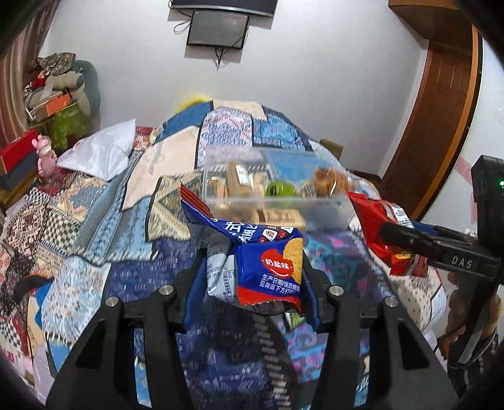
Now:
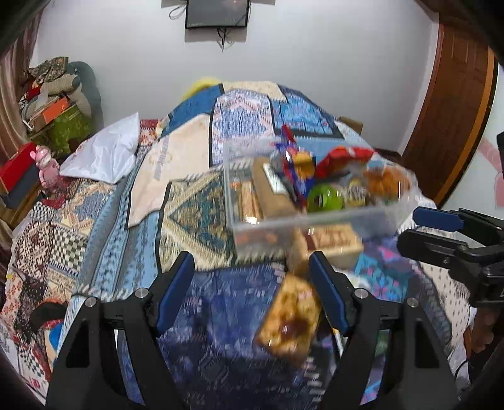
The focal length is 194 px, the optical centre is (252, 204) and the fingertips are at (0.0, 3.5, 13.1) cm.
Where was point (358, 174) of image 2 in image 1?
[311, 176]
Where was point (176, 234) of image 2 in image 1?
[163, 213]
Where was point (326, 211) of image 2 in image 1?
[278, 196]
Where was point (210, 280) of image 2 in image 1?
[186, 246]
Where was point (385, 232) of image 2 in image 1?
[336, 226]
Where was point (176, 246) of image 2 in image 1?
[162, 221]
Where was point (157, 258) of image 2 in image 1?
[146, 229]
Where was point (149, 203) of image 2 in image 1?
[143, 190]
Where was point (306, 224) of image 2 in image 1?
[260, 202]
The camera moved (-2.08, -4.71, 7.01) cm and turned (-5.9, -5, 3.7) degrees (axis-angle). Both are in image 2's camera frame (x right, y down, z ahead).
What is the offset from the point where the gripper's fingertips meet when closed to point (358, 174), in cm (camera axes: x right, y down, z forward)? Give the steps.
In image 1: (311, 176)
Lens distortion: too large to triangulate
Depth ≈ 24.1 cm
Right of the camera ≈ 14.9 cm
Down from the camera ≈ -4.1 cm
Offset = (right, down, depth) - fingertips = (14.9, -4.1, 24.1) - (0.0, 3.5, 13.1) = (14.9, -7.6, 11.0) cm
Would closing now pinch that exact spot? no
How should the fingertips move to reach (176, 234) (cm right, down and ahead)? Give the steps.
In image 1: (163, 213)
Lens distortion: small
Corrected for the turn = (163, 213) rotated by (5.9, 5, -3.7) degrees = (183, 198)
Disparity in y = 198 - 234 = -36 px
Pixels from centre = 198 - 204 = -6 px
Depth = (focal length * move down - pixels from centre * move ahead) / disparity = (194 * (-4.71) - (-6) * 7.01) / (-36) = (-913.74 - (-42.06)) / (-36) = -871.68 / (-36) = 24.2 cm
Right of the camera ≈ -10.1 cm
Down from the camera ≈ 4.0 cm
Offset = (right, down, depth) - fingertips = (-10.1, 4.0, 24.2) - (0.0, 3.5, 13.1) = (-10.1, 0.5, 11.1) cm
Would closing now pinch that exact spot? no
